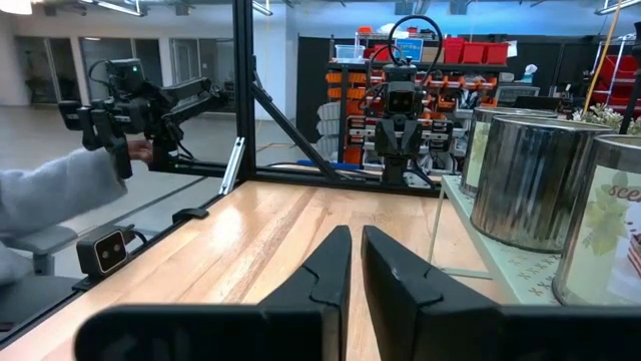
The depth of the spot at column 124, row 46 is 4.7m.
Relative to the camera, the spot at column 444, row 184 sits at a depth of 0.4m.
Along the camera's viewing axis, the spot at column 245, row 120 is 0.8m out.
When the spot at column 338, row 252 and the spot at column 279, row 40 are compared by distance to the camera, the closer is the spot at column 338, row 252.
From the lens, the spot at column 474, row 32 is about 4.2m away.
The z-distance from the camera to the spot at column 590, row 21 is 3.9m.
